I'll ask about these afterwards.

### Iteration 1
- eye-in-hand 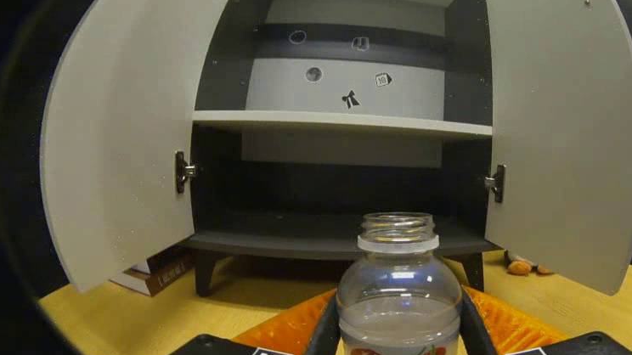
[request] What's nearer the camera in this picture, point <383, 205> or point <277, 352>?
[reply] point <277, 352>
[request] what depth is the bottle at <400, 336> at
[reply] 8.8 cm
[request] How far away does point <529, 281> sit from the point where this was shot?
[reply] 37.3 cm

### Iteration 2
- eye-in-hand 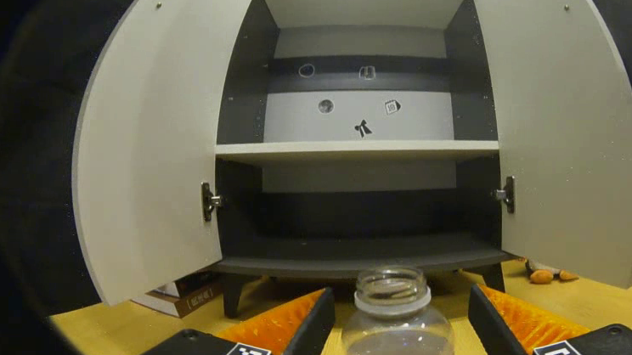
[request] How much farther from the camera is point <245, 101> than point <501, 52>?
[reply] 22.4 cm
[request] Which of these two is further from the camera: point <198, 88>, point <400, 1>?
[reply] point <400, 1>
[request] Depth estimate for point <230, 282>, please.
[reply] 41.3 cm
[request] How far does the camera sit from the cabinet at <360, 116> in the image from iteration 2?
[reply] 64.5 cm

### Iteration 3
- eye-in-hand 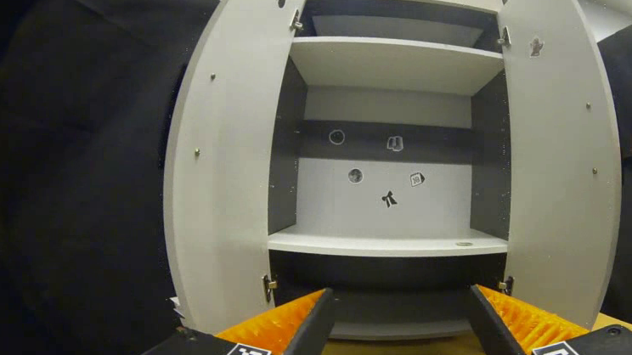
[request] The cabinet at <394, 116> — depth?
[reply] 69.0 cm
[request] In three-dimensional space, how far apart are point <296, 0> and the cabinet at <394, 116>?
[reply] 42.5 cm
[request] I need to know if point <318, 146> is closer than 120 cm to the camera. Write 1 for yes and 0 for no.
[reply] 1
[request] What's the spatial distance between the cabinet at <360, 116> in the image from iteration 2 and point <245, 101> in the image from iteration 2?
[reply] 27.8 cm

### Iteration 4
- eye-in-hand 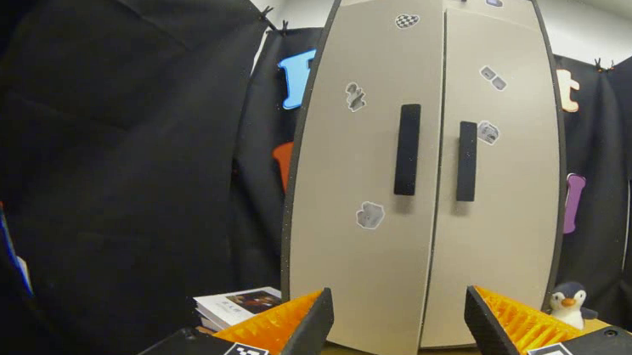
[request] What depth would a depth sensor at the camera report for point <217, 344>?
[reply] 8.3 cm
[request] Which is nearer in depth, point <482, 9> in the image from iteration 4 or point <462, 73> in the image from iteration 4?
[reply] point <462, 73> in the image from iteration 4
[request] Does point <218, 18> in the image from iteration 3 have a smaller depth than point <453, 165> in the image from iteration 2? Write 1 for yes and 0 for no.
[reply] 1
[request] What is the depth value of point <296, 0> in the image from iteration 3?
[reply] 46.0 cm
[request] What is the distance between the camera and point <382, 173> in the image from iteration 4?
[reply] 38.9 cm
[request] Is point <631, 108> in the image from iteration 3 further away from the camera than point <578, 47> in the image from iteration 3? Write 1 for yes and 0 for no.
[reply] 1
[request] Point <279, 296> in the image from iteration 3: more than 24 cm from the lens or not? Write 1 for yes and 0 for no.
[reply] 1
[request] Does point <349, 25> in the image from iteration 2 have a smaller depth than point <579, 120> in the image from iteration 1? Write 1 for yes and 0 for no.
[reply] 0
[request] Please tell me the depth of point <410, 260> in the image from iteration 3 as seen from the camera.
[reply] 66.9 cm
